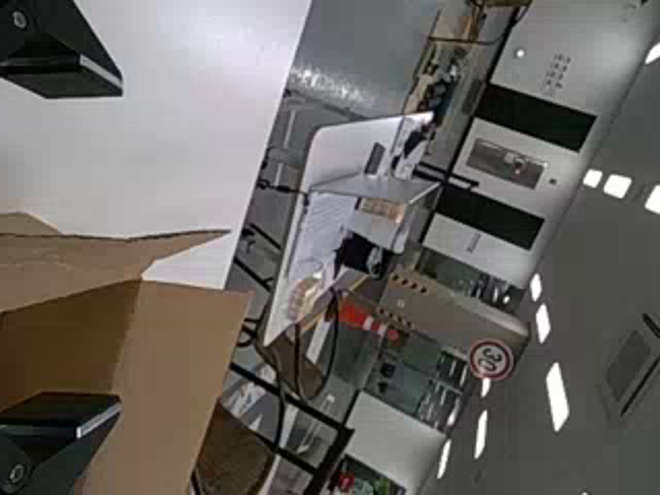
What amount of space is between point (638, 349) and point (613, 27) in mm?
5918

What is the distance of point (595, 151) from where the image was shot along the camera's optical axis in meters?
7.60

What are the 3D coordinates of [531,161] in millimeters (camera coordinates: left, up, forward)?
(-3622, 1546, 7996)

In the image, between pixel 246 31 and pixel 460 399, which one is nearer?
pixel 246 31

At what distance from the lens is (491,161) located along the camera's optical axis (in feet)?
27.02

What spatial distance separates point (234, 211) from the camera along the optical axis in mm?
537

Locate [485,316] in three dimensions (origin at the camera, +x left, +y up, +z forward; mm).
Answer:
(-2528, -1123, 7237)

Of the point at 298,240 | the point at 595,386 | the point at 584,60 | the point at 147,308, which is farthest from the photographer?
the point at 584,60

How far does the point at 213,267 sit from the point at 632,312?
446.2 cm

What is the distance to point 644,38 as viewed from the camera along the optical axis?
692.3 centimetres

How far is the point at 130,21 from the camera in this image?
303mm

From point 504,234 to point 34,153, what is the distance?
8850mm

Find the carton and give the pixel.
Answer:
[170, 361]

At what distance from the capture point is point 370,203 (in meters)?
1.44

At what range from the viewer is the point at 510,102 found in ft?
25.92

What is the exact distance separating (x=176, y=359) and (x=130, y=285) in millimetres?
61

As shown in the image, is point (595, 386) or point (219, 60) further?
point (595, 386)

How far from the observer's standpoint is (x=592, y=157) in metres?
7.63
